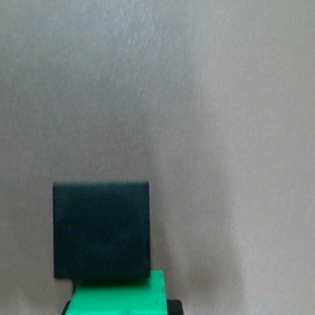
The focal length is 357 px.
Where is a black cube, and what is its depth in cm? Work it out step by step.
Position in the image: (100, 230)
Opposite edges: (54, 234), (149, 233)
Size in the image = √((149 − 54)² + (234 − 233)²) = 95 px
Real size ≈ 3.3 cm
Depth = focal length × real size ÷ size in the image = 357 × 3.3 ÷ 95 = 12.4 cm
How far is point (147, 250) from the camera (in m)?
0.122
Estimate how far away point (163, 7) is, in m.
0.163
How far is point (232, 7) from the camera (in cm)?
16.5
